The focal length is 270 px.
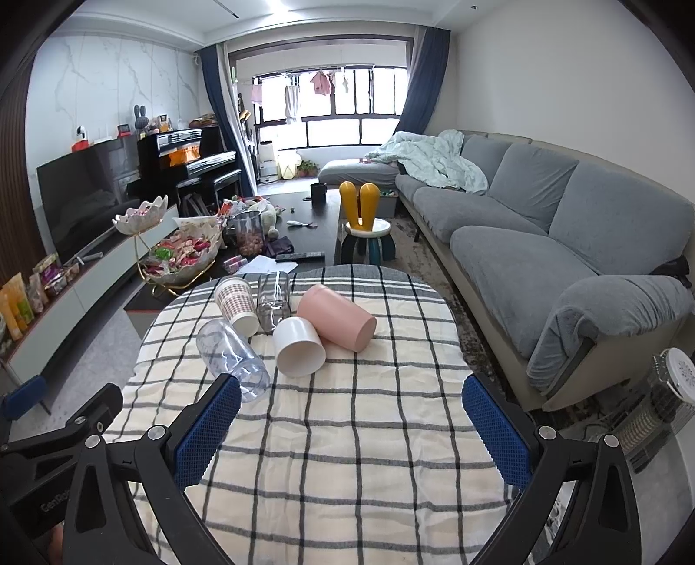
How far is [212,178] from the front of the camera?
7.374 feet

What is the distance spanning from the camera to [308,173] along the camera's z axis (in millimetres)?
4356

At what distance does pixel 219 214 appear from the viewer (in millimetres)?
1094

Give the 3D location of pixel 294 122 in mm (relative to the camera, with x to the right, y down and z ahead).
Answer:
(-934, -2910, 3659)

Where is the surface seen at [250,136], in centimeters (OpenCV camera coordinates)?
(-170.2, -275.2, 370.3)

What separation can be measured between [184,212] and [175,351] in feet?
7.297

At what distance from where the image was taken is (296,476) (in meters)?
0.241

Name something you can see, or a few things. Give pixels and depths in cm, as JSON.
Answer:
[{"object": "grey sofa", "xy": [543, 226], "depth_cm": 116.3}, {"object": "small stool", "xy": [366, 237], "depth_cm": 142.6}]

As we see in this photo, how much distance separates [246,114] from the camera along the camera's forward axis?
3247 millimetres

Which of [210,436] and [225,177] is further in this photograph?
[225,177]

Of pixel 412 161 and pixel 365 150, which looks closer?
pixel 412 161

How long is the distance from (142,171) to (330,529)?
281.0cm

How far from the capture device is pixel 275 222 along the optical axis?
105.7 cm

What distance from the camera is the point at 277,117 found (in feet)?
11.961

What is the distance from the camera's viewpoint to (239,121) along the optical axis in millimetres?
2719

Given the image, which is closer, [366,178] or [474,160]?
[474,160]

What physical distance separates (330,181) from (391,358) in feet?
7.666

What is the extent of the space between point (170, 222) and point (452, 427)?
8.148ft
